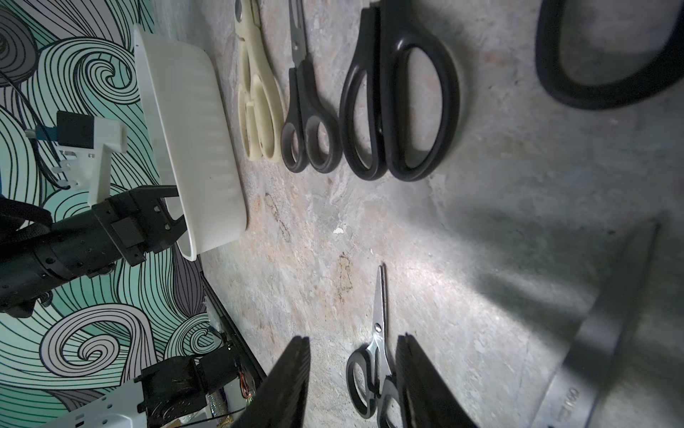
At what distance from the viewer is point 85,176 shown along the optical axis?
252 millimetres

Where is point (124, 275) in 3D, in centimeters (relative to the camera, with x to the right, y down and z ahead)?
(-54.8, 14.7, 58.5)

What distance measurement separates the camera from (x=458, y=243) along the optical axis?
0.104 m

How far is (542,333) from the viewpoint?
0.088 metres

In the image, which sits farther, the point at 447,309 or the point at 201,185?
the point at 201,185

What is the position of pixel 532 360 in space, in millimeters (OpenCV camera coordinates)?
(71, 54, 93)

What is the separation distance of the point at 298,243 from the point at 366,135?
0.394 feet

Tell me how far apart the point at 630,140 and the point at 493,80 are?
40 mm

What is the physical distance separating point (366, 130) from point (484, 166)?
62 mm

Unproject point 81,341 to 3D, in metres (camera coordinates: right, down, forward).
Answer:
(-0.622, 0.283, 0.559)

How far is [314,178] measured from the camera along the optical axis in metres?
0.176

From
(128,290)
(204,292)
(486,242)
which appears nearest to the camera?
(486,242)

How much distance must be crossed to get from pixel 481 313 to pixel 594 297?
0.123ft

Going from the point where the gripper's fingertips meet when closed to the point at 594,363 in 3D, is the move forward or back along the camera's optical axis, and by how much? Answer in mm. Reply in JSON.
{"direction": "back", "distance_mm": 19}

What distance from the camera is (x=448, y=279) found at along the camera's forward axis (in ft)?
0.366

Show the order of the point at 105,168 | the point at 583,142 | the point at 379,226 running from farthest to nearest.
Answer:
the point at 105,168 > the point at 379,226 > the point at 583,142

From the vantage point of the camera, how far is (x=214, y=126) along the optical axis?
0.878ft

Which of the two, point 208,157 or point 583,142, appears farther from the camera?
point 208,157

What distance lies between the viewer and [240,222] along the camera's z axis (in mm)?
286

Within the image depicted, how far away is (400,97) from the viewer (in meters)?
0.105

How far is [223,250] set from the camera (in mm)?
437

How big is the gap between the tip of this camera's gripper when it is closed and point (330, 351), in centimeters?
13.3

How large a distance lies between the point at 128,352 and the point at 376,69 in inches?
34.68

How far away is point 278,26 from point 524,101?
0.168 meters

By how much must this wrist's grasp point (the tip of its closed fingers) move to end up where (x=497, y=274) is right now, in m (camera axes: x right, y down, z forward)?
(0.059, -0.027, 0.000)

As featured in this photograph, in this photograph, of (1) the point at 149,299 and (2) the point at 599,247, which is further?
(1) the point at 149,299

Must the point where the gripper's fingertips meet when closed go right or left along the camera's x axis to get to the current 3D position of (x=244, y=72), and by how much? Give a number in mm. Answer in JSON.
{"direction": "left", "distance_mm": 89}
